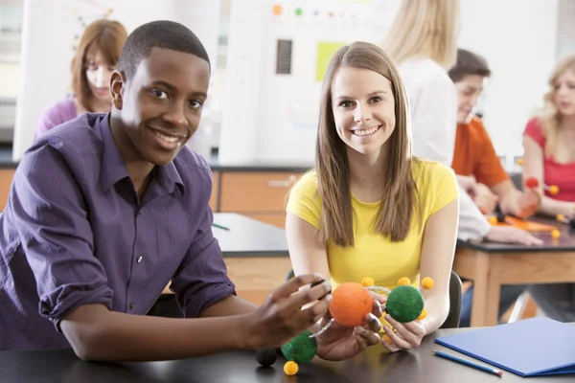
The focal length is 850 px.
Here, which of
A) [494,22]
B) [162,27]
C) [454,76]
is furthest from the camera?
[494,22]

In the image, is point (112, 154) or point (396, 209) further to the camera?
point (396, 209)

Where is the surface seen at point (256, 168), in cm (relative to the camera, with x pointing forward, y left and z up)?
(481, 18, 13)

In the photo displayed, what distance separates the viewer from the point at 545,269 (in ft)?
10.7

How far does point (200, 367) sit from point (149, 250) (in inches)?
10.6

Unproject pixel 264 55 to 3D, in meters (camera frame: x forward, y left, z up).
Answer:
(4.93, 0.14, 0.79)

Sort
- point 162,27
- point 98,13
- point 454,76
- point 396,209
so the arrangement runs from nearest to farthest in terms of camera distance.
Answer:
1. point 162,27
2. point 396,209
3. point 454,76
4. point 98,13

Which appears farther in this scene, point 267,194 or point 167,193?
point 267,194

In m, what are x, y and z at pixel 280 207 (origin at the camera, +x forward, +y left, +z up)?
(4.89, 0.04, -0.09)

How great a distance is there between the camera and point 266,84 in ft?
16.3

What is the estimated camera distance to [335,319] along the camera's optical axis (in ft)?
5.12

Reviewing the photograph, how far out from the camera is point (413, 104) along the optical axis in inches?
123

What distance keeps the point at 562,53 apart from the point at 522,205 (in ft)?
7.48

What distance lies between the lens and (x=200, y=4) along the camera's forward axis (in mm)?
4715

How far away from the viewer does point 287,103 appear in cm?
502

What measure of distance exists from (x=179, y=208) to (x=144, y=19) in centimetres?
304

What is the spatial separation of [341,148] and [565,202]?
6.38 ft

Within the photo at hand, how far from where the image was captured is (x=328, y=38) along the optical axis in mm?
5078

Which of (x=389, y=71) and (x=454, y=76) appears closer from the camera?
(x=389, y=71)

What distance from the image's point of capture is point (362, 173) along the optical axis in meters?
2.34

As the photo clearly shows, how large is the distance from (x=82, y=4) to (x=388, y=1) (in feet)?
6.03

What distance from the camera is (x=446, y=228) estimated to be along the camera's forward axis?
2264 millimetres

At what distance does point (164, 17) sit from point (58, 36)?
1.94 ft
